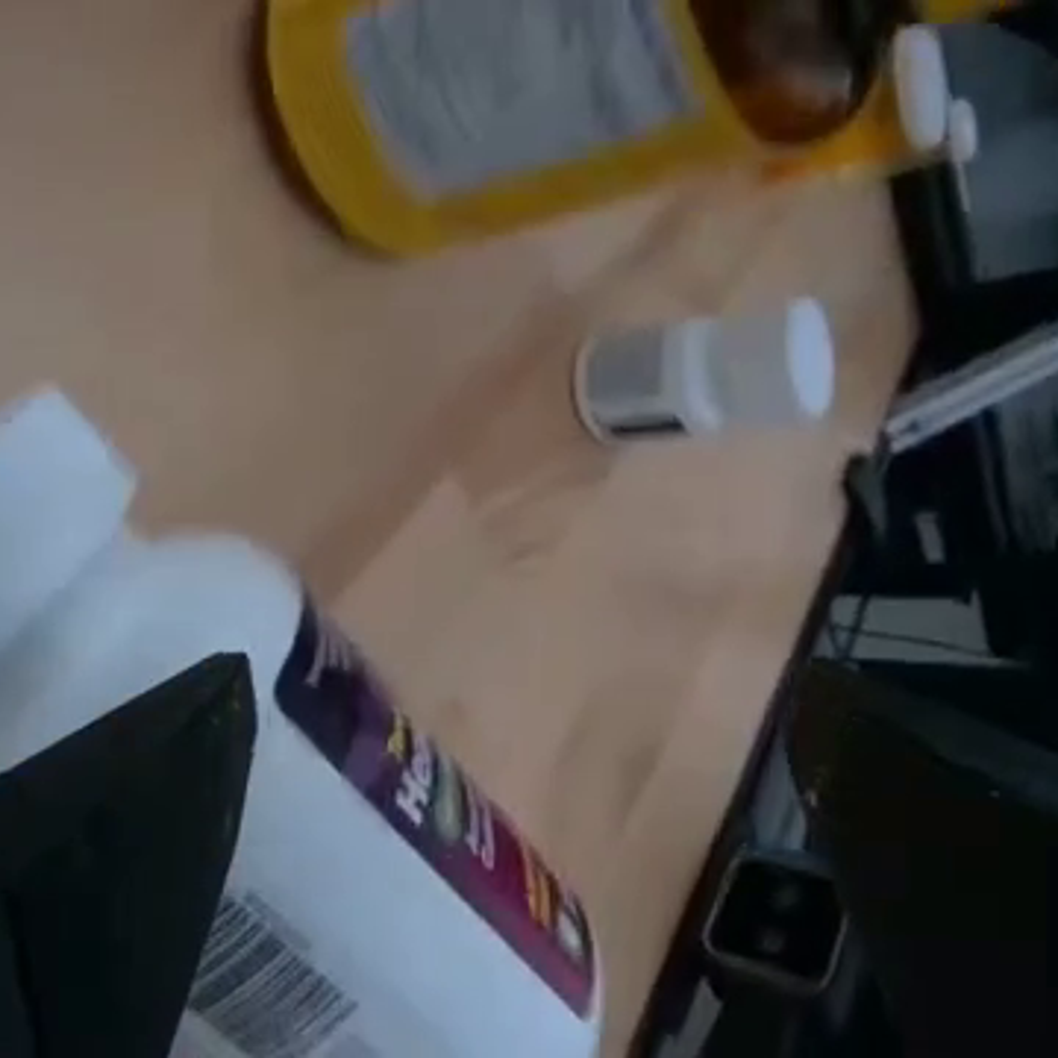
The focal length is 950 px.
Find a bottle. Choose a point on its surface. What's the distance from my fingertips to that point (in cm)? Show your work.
Where the fingertips would meet: pixel (529, 704), depth ≈ 11.0 cm
Bottle: pixel (483, 116), depth ≈ 17.5 cm
Forward = object depth − fingertip depth = 17.5 − 11.0 = 6.5 cm
Right of the fingertips ≈ -0.2 cm
Down from the fingertips ≈ -9.7 cm
Distance = √(forward² + right² + down²) = √(6.5² + (-0.2)² + (-9.7)²) = 11.7 cm
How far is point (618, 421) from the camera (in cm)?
29.4
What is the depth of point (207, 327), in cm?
19.5
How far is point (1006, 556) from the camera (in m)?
0.664
